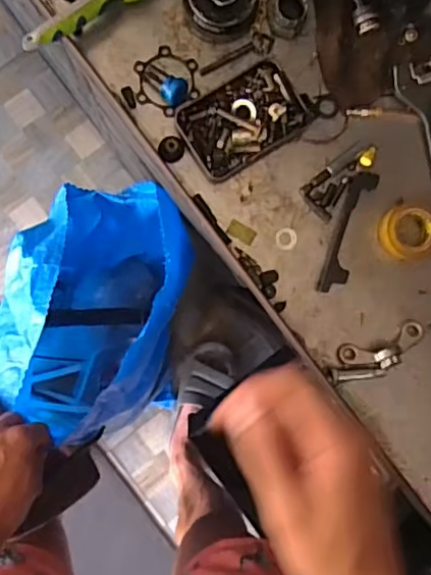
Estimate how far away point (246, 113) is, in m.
0.42
